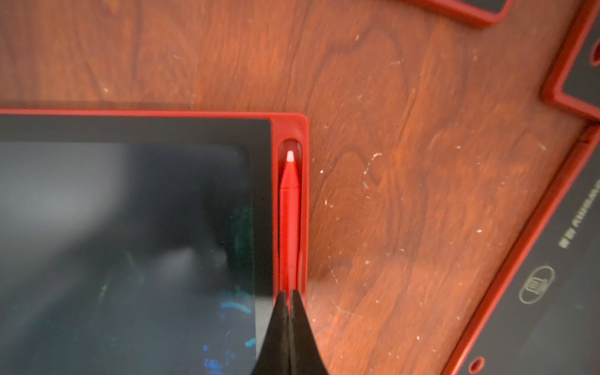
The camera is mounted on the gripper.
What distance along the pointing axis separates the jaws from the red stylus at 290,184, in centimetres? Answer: 1.3 cm.
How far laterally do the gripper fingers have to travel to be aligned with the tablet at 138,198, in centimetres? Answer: Best guess: 6.5 cm to the left.
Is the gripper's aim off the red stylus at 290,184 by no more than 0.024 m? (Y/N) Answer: N
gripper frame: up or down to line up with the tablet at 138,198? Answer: It's up in the gripper's frame.
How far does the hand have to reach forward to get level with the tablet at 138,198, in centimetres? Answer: 1.3 cm from the fingertips.
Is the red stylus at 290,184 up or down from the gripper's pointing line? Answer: Go up.
